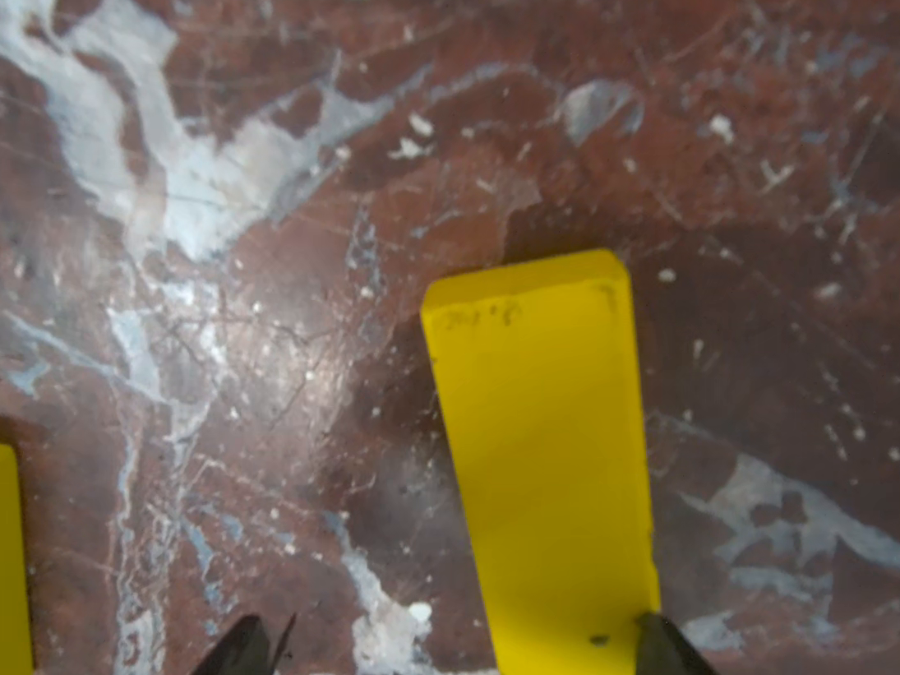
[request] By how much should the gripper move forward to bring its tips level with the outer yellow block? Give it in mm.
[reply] About 6 millimeters
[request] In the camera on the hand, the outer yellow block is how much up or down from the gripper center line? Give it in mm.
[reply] Up by 25 millimeters
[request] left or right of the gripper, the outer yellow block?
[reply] Right
